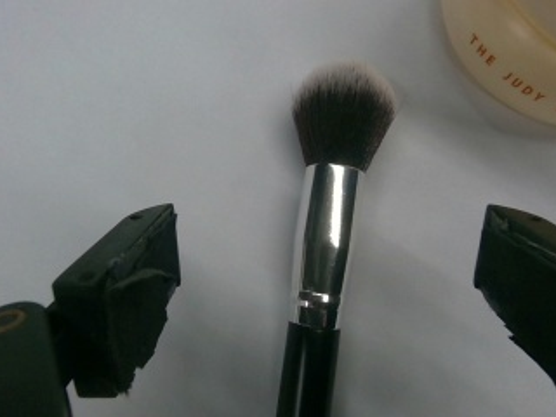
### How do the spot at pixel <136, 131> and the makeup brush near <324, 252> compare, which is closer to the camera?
makeup brush near <324, 252>

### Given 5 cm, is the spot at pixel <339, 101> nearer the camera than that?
Nope.

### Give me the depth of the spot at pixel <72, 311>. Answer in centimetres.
6.6

